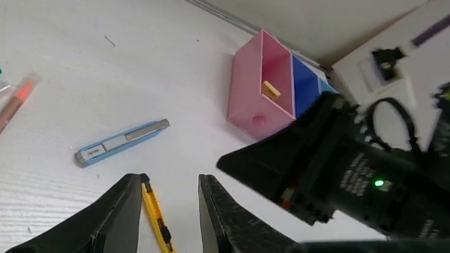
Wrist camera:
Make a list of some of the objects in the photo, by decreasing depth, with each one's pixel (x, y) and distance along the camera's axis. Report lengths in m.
- pink box: [263, 58]; 0.655 m
- blue pen: [87, 155]; 0.373 m

